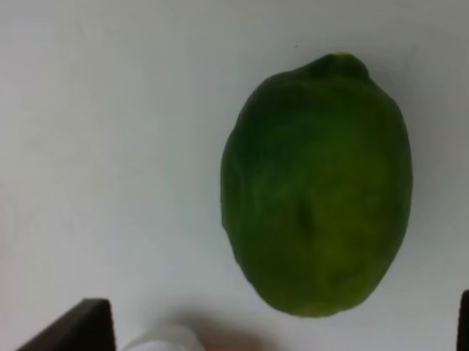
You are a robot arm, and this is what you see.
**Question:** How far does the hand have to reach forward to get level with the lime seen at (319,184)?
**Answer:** about 50 mm

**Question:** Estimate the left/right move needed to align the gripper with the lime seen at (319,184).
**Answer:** 12 mm right

